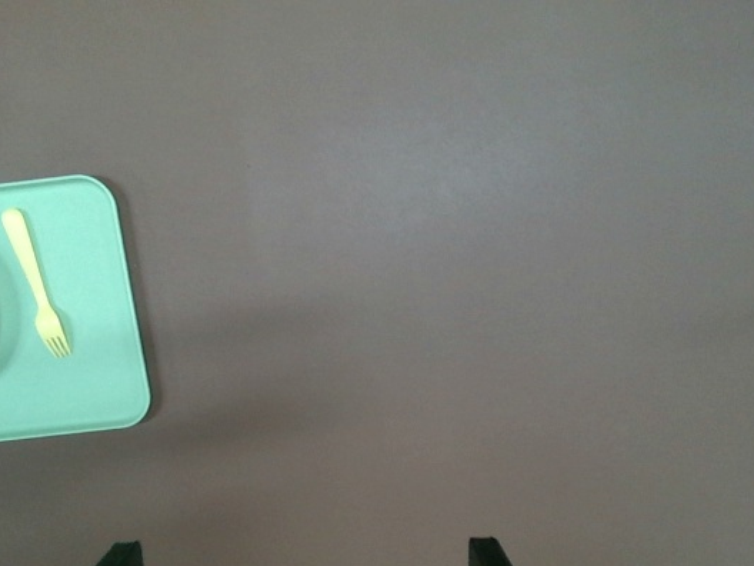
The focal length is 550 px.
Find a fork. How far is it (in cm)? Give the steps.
Position in the image: (49, 328)
Edge pixels: (7, 209), (59, 356)
Apparent size = sqrt((59 - 7)^2 + (356 - 209)^2) = 156 px
True size: about 15.8 cm
Depth = focal length * true size / apparent size = 550 * 15.8 / 156 = 55.7 cm
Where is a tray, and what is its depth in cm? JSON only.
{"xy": [23, 393], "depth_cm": 59.6}
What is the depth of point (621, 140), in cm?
55.2
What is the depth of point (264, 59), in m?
0.535
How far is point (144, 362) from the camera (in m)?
0.591
